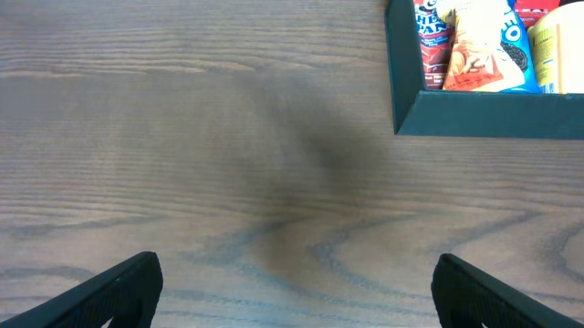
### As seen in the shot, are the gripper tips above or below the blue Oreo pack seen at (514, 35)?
Below.

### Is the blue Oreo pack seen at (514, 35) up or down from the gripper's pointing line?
Up.

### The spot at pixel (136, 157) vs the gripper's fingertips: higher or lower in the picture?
Higher.

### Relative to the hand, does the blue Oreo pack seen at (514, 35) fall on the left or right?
Right.

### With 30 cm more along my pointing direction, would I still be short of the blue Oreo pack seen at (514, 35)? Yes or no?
No.

